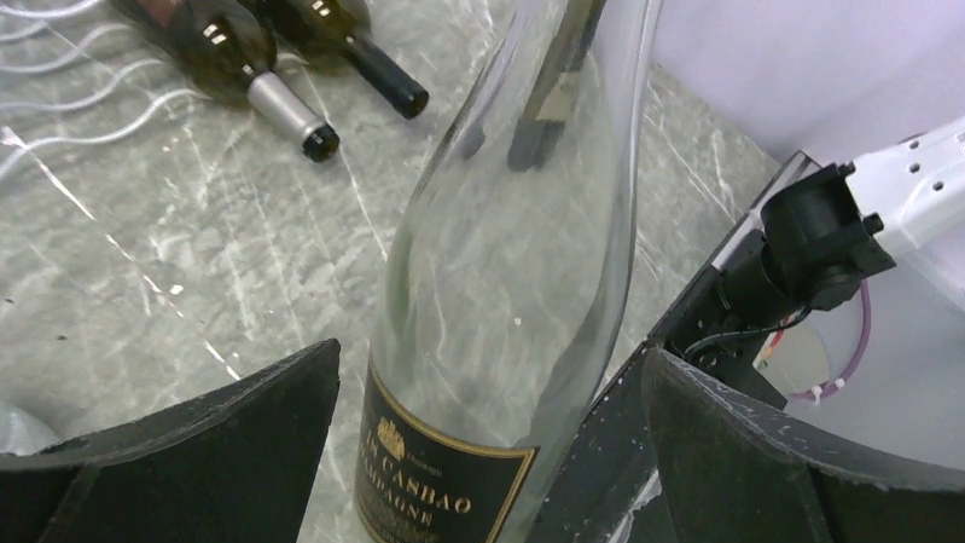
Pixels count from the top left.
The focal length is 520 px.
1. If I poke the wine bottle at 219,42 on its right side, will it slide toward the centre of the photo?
no
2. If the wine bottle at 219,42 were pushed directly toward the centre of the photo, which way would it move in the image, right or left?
right
